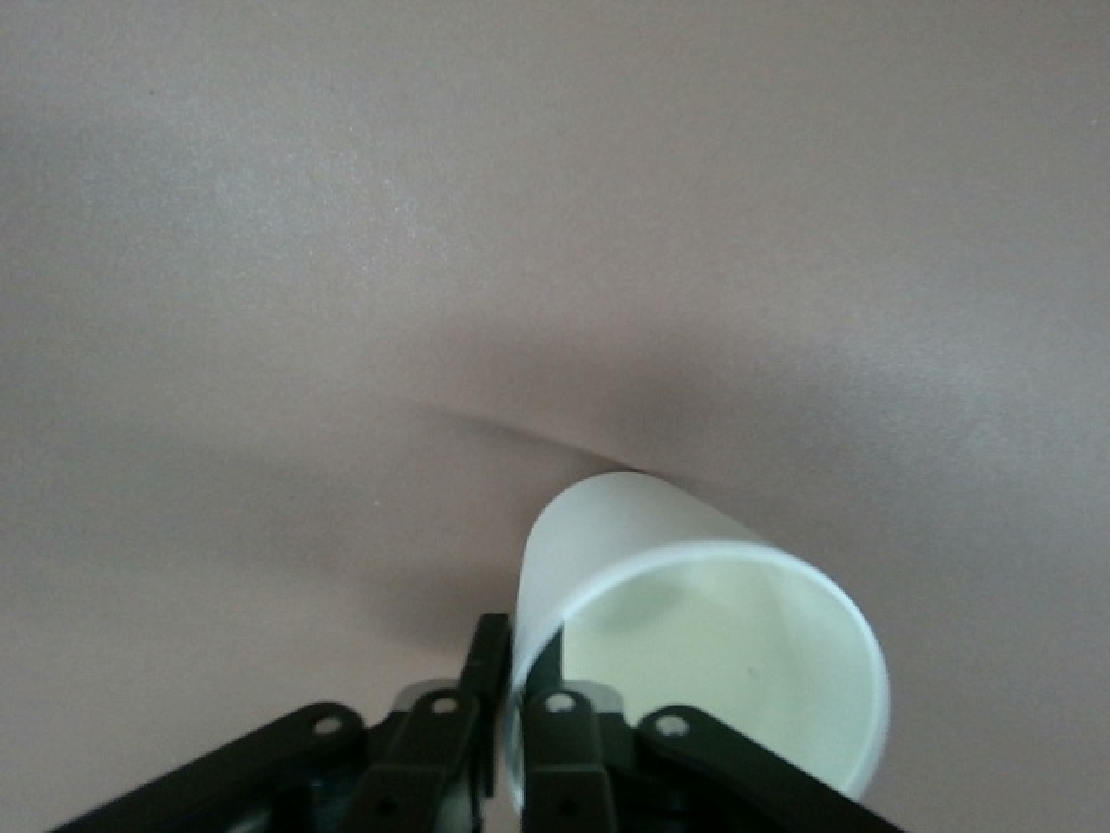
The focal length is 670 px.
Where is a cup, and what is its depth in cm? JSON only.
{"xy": [694, 649], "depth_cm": 20.5}
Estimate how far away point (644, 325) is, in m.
0.200
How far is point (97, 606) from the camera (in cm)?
20.6
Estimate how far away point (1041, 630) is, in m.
0.227
